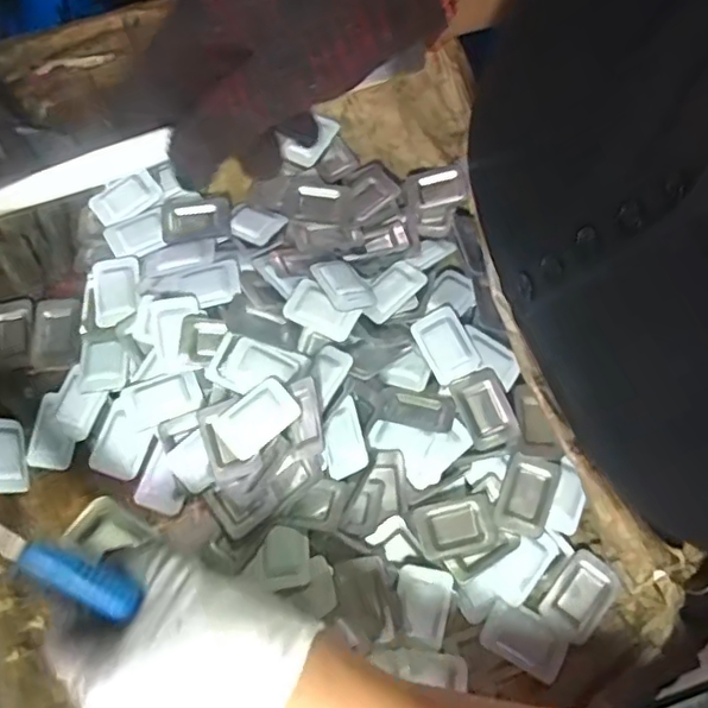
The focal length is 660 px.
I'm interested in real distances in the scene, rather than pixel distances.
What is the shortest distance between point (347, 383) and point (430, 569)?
103mm

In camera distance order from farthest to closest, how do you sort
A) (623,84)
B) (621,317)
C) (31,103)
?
(31,103) → (621,317) → (623,84)

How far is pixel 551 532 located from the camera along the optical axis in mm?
339

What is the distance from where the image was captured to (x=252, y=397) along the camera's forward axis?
0.35 m

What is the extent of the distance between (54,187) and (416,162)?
214 millimetres

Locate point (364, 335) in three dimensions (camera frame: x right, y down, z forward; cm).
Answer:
(0.6, -1.0, 36.7)

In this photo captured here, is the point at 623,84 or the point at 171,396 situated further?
the point at 171,396

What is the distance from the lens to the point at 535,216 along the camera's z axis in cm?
28.0

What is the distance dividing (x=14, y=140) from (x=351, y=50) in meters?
0.22

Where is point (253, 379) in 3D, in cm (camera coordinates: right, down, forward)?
(-5.3, 1.3, 35.8)

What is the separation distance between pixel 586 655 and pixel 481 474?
98 millimetres

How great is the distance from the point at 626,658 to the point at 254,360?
23.5 cm

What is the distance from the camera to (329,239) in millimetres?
392

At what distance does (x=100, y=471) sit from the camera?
361mm

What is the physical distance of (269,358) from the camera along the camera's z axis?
0.36m

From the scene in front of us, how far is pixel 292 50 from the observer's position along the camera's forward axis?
284 mm

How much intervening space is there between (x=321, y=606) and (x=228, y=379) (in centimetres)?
12.4

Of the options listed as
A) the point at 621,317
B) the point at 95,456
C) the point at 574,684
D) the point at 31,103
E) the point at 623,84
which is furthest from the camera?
the point at 31,103

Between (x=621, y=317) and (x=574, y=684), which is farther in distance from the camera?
(x=574, y=684)

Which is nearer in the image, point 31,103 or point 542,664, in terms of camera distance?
point 542,664

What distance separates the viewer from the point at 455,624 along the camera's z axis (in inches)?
13.11

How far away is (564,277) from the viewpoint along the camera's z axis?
0.900 ft

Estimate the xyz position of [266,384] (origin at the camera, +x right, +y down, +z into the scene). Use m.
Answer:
(-0.045, 0.016, 0.351)
